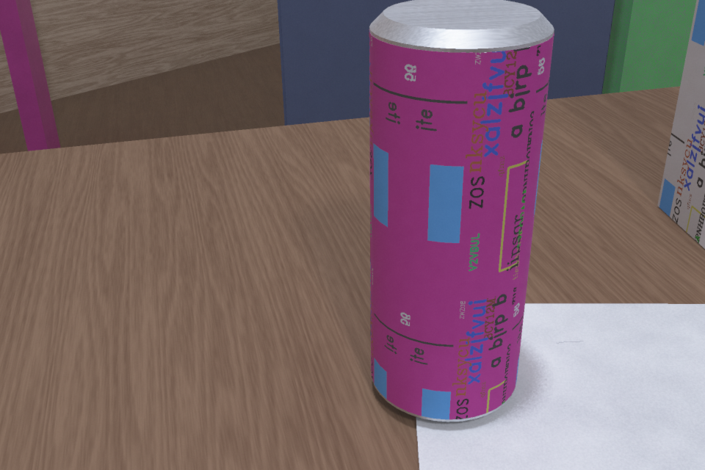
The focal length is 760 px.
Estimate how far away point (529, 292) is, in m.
0.338
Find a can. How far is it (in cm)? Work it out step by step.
Location: (453, 199)
Edge pixels: (370, 211), (534, 211)
Size in pixels = 534 - 370 = 164 px
Real size ≈ 5.0 cm
Depth = focal length * real size / size in pixels = 760 * 5.0 / 164 = 23.2 cm
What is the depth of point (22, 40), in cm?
193.6
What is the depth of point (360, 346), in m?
0.304
